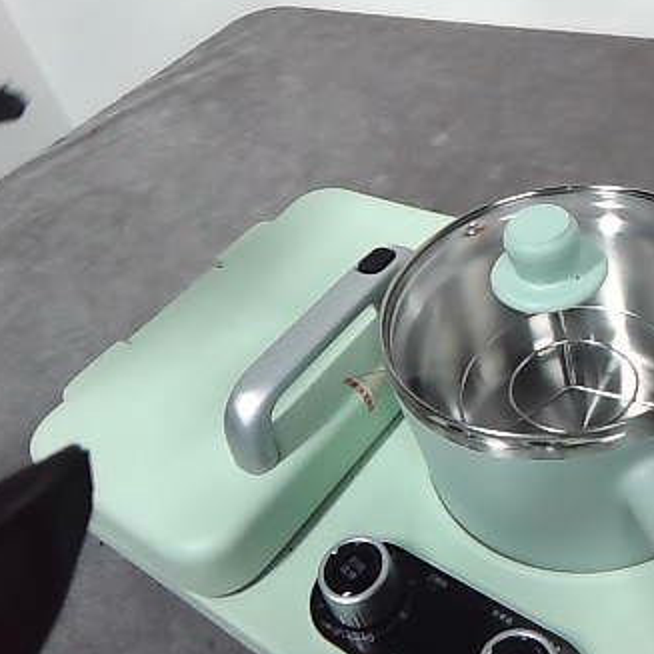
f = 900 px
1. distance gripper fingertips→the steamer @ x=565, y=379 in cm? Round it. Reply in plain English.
Around 30 cm to the steamer @ x=565, y=379.
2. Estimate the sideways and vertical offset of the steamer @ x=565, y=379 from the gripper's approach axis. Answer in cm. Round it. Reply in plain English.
Go 7 cm right and 13 cm down.
